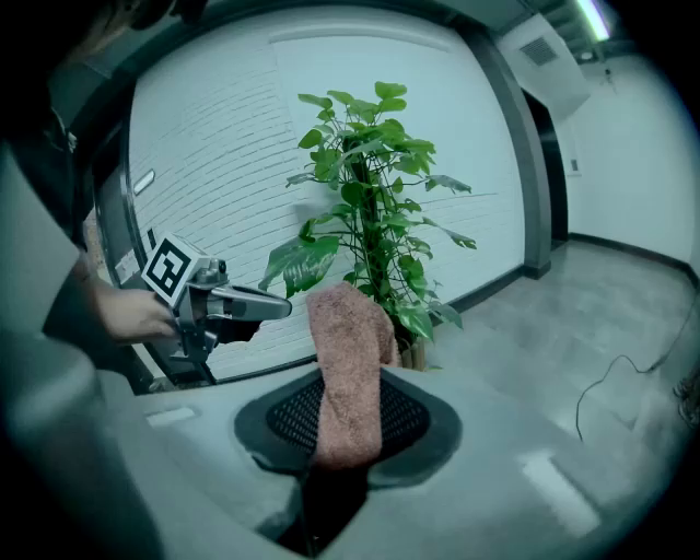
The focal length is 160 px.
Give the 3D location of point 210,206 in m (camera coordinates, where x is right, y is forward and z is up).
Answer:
(-0.878, 0.796, 0.460)

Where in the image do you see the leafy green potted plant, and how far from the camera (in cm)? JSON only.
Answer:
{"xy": [372, 208], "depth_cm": 66.4}

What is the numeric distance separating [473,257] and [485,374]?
968mm

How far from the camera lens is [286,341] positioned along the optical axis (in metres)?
1.147

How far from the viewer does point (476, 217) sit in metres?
1.187

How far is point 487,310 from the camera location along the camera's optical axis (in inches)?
49.54

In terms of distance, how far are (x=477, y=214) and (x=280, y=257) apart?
5.134ft

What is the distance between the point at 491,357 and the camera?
2.902 feet

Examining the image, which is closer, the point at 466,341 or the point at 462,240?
the point at 462,240

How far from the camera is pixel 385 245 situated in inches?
26.24

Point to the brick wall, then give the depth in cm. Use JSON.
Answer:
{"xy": [218, 164], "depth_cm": 73.3}

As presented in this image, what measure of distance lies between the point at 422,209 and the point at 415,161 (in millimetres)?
491

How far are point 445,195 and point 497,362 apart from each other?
1262 mm

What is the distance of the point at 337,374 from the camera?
75 mm

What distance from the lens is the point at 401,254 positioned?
713mm

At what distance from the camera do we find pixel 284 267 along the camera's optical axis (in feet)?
1.528

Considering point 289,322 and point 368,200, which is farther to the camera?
point 289,322

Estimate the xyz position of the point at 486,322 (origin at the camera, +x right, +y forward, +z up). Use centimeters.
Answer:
(114.0, 115.6, -35.8)

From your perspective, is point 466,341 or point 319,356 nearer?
point 319,356
